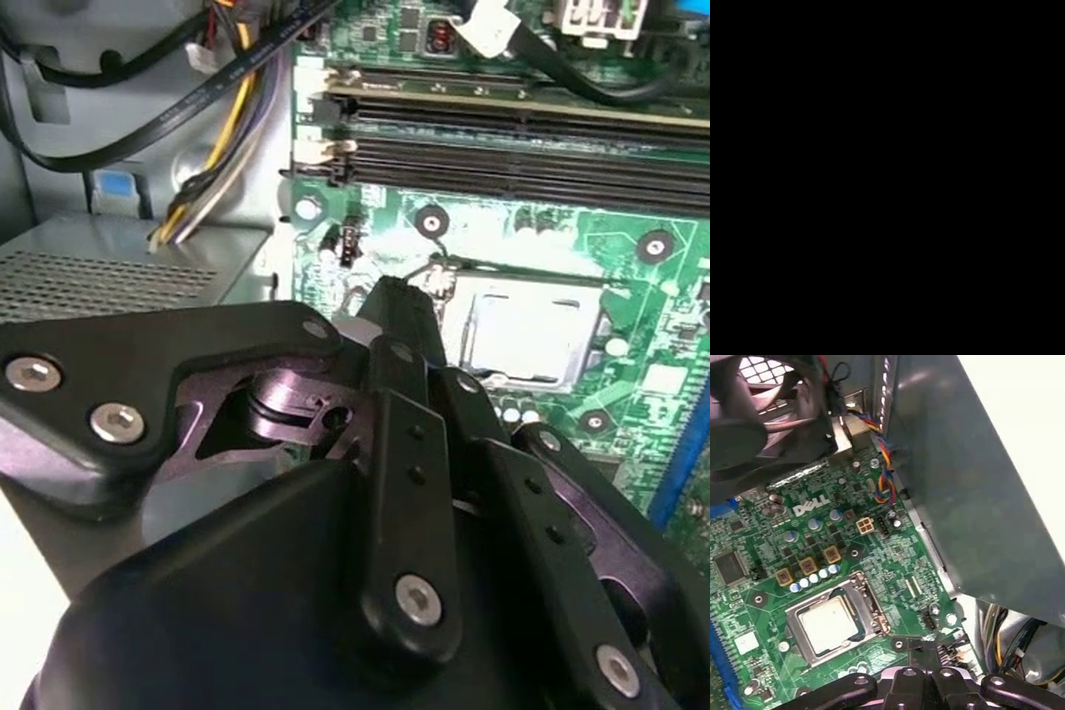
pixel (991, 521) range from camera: 11.6 centimetres.
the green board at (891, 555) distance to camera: 22.3 centimetres.
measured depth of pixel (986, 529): 12.5 centimetres.
